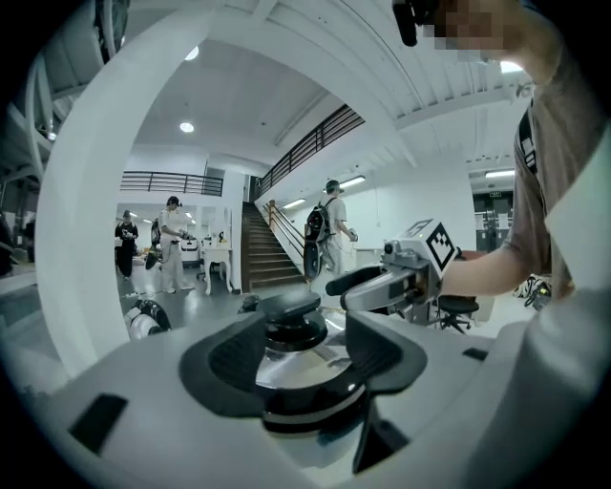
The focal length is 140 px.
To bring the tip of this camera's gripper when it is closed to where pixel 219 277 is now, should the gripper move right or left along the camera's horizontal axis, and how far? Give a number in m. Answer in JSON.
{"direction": "left", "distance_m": 2.069}

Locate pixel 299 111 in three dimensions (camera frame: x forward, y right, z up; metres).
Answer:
(4.025, -0.233, 4.687)

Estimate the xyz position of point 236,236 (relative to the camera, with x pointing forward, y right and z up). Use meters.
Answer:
(2.215, -1.139, 0.111)

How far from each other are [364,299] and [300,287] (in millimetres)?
2711

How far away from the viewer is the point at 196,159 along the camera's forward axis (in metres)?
4.732

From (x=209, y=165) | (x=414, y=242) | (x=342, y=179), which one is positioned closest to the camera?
(x=414, y=242)

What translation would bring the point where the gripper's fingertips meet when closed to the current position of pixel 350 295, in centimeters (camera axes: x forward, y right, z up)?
(3.8, 4.1, -0.4)

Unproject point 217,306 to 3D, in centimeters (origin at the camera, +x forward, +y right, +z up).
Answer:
(173.1, -124.1, -88.4)

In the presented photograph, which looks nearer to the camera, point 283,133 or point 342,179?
point 342,179

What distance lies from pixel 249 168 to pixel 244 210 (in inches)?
115.66

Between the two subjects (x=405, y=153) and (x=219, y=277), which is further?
(x=219, y=277)

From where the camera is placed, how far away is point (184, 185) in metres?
4.482

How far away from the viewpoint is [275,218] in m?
4.643

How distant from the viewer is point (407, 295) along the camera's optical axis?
15.6 centimetres

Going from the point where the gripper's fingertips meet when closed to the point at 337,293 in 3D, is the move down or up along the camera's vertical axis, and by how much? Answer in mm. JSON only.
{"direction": "down", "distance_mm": 29}

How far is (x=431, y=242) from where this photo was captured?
15.8 cm

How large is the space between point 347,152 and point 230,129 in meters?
5.381

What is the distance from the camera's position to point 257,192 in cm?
634.5

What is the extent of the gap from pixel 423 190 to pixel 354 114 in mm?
1995

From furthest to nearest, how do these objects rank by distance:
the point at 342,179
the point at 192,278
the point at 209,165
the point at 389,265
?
the point at 209,165
the point at 342,179
the point at 192,278
the point at 389,265

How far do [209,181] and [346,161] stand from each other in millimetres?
5665

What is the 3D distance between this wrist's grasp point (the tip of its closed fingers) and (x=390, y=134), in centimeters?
245.0

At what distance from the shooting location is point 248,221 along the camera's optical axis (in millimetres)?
2294

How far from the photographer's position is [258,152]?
231.27 inches

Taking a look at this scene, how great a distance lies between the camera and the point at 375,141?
1835 millimetres

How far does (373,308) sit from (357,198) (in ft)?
12.481
